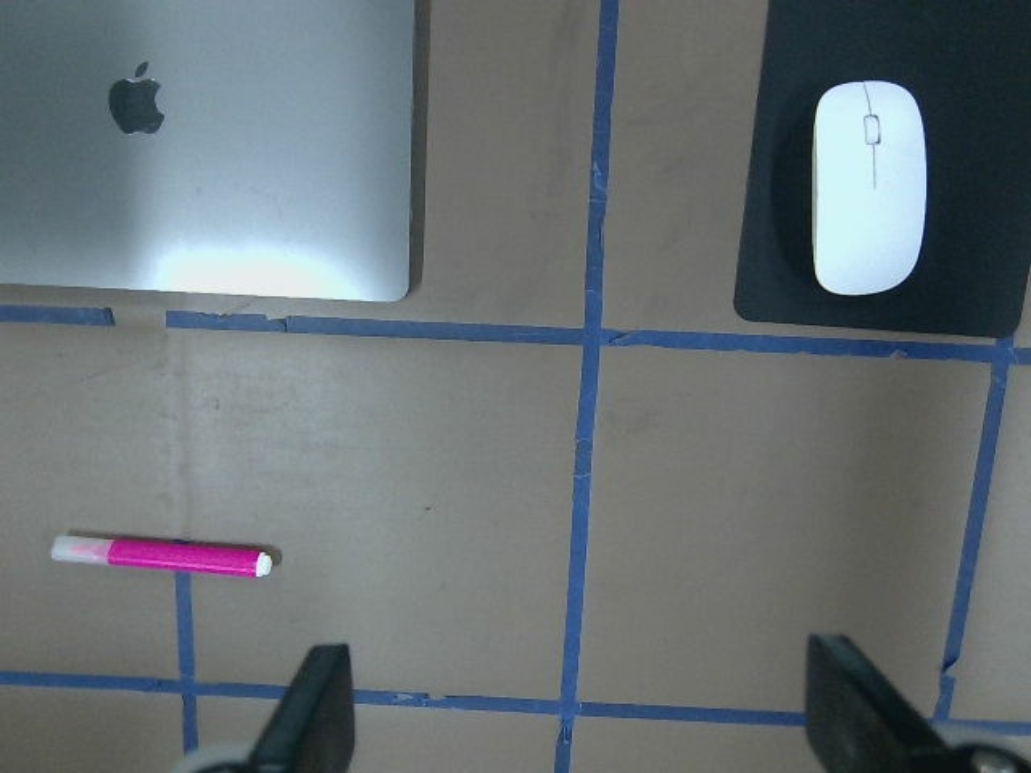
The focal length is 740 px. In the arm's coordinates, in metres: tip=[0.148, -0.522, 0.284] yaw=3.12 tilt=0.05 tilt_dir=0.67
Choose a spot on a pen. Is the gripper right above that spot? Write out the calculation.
Pen: at (145, 554)
Going straight down, the gripper lands at: (557, 424)
Gap right in the picture: about -0.253 m
Gap up in the picture: about -0.076 m
Picture right, in the arm's axes = (cos(yaw), sin(yaw)) = (cos(3.12), sin(3.12)) = (-1.000, 0.022)
Picture up, in the arm's axes = (-sin(yaw), cos(yaw)) = (-0.022, -1.000)
Move = gap right * picture right + gap up * picture up = -0.253 * (-1.000, 0.022) + (-0.076) * (-0.022, -1.000) = (0.255, 0.070) m
Target = tip + move = (0.148, -0.522) + (0.255, 0.070) = (0.403, -0.452) m
Length of the move = sqrt(0.255^2 + 0.070^2) = 0.264 m
Lined up (within 0.02 m)? 0.264 >= 0.02, so no
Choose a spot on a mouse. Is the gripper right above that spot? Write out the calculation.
Mouse: at (867, 128)
Going straight down, the gripper lands at: (557, 424)
Gap right in the picture: about 0.164 m
Gap up in the picture: about 0.162 m
Picture right, in the arm's axes = (cos(yaw), sin(yaw)) = (cos(3.12), sin(3.12)) = (-1.000, 0.022)
Picture up, in the arm's axes = (-sin(yaw), cos(yaw)) = (-0.022, -1.000)
Move = gap right * picture right + gap up * picture up = 0.164 * (-1.000, 0.022) + 0.162 * (-0.022, -1.000) = (-0.168, -0.158) m
Target = tip + move = (0.148, -0.522) + (-0.168, -0.158) = (-0.020, -0.680) m
Length of the move = sqrt((-0.168)^2 + (-0.158)^2) = 0.231 m
Lined up (within 0.02 m)? 0.231 >= 0.02, so no
